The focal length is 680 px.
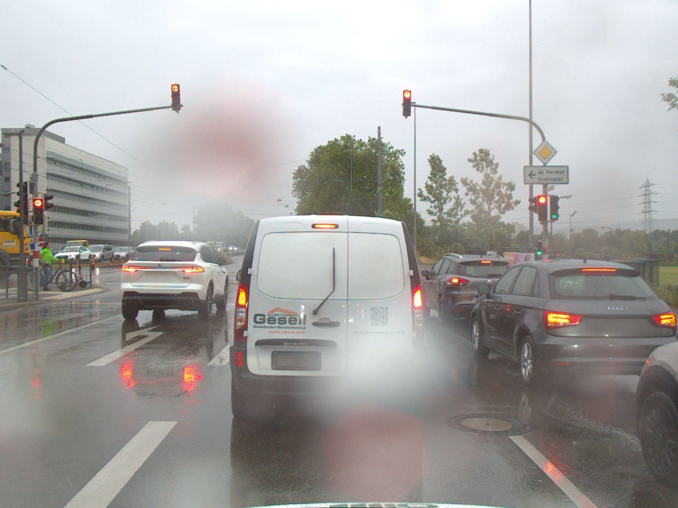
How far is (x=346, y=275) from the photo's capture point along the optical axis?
226 inches

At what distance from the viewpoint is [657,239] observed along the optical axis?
22158 millimetres

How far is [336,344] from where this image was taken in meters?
5.73

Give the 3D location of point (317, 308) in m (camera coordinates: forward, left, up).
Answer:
(5.76, 0.18, -0.44)

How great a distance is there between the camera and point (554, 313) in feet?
24.2

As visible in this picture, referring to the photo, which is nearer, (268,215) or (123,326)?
(268,215)

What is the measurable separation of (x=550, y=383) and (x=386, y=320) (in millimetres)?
2507

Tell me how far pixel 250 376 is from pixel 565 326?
3.59 metres

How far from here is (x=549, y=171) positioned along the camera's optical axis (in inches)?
907

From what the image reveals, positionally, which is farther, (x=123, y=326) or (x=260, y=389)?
(x=123, y=326)

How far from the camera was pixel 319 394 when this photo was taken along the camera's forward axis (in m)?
5.67

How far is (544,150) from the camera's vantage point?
2313 cm

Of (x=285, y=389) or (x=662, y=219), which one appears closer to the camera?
(x=285, y=389)

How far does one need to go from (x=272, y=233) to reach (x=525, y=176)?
18.7 m

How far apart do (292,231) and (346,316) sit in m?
0.83

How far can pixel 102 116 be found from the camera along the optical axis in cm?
2287

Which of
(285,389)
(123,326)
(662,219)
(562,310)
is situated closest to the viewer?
(285,389)

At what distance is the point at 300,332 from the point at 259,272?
0.59 metres

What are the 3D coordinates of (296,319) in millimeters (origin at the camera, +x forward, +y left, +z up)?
(5737, 354, -521)

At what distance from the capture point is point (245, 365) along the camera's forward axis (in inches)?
227

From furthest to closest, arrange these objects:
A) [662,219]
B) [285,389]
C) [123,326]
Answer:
1. [662,219]
2. [123,326]
3. [285,389]

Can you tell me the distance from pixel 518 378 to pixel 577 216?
16489mm

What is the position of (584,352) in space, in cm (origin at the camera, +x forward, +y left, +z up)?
(718, -258, -99)
